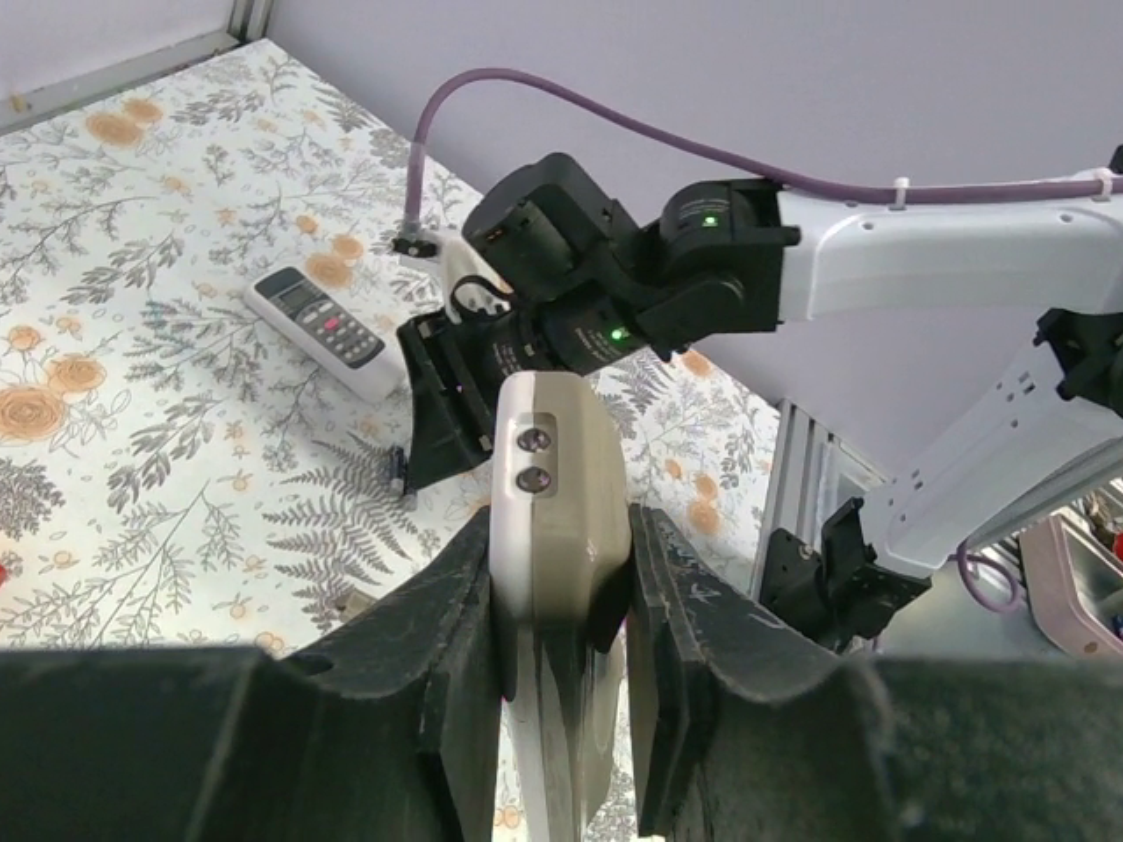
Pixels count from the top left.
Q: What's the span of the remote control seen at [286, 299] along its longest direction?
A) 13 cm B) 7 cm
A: A
